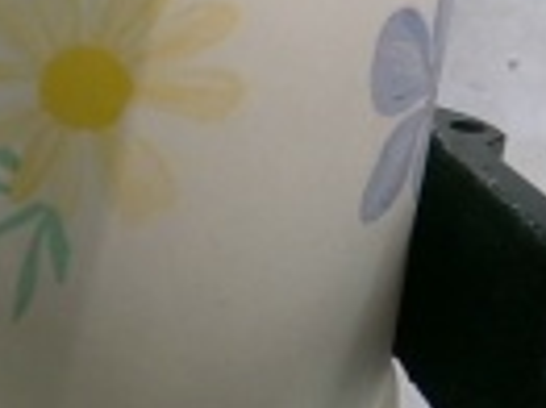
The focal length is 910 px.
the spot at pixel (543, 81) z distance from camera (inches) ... 8
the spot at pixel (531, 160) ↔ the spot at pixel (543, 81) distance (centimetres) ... 2
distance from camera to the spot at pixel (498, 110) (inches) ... 8
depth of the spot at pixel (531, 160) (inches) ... 8
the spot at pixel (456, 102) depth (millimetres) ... 203
